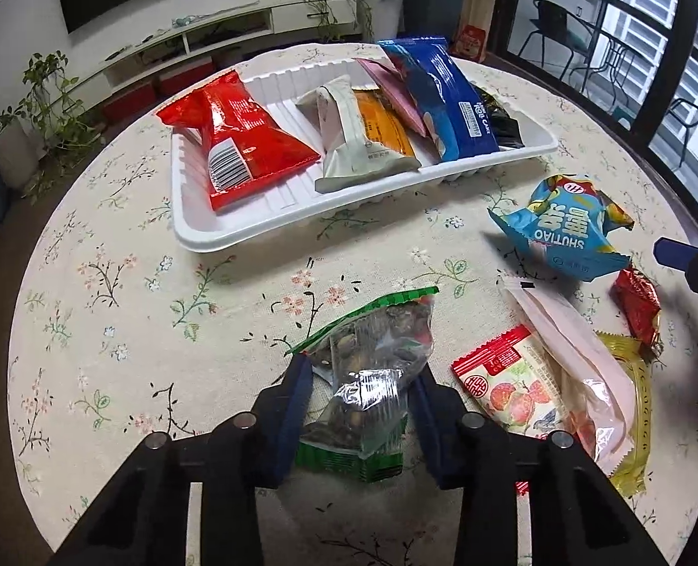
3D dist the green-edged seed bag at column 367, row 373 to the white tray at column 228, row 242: 7.9 cm
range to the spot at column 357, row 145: 13.7 cm
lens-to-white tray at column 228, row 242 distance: 12.5 cm
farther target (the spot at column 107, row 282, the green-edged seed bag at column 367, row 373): the spot at column 107, row 282
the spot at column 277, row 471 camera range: 6.5 cm
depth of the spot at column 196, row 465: 6.4 cm
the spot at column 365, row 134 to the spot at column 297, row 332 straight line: 10.0 cm
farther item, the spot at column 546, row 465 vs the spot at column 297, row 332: the spot at column 297, row 332
